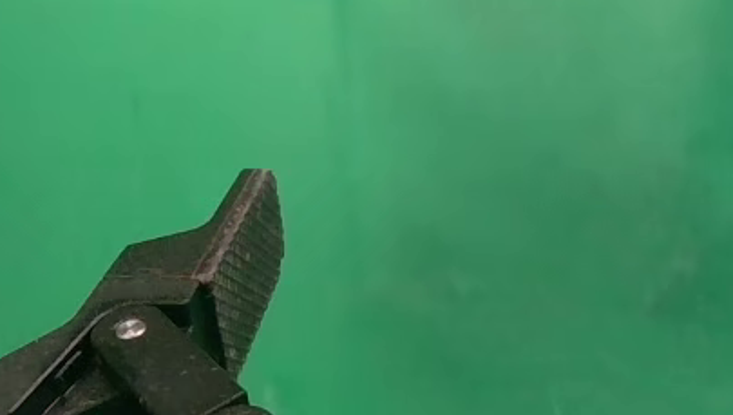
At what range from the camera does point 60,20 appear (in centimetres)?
35.2

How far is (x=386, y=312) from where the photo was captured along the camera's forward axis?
295 millimetres

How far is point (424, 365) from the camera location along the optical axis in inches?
11.27

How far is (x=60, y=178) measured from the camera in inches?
12.60

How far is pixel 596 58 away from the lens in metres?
0.341

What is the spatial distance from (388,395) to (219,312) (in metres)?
0.171

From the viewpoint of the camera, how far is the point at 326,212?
312 mm

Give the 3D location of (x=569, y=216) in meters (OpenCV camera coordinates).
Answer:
(0.081, 0.004, 0.309)

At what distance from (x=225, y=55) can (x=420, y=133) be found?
3.55 inches

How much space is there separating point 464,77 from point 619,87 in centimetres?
6.9

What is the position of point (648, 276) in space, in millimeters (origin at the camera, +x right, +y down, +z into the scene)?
(110, 27, 298)

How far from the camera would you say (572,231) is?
30.6 cm

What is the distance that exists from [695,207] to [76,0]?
0.278m

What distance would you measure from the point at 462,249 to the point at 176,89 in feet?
0.443

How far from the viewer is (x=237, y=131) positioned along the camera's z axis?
328 millimetres

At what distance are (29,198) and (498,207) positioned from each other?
17.7 cm

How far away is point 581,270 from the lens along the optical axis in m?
0.300

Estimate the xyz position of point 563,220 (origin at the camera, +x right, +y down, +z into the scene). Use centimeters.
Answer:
(7.9, 0.5, 30.9)
